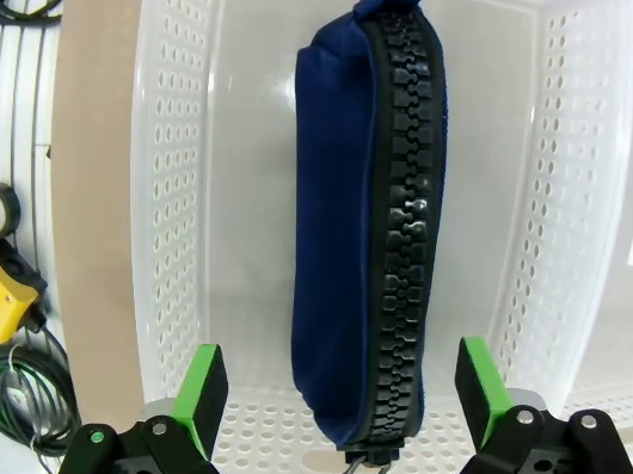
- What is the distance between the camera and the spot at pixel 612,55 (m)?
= 0.16
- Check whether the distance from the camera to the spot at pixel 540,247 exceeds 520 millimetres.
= nope
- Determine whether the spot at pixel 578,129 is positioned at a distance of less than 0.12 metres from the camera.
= nope
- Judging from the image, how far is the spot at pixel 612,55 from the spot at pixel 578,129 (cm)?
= 4
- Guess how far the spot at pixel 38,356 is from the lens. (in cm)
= 41
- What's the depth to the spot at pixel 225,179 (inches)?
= 9
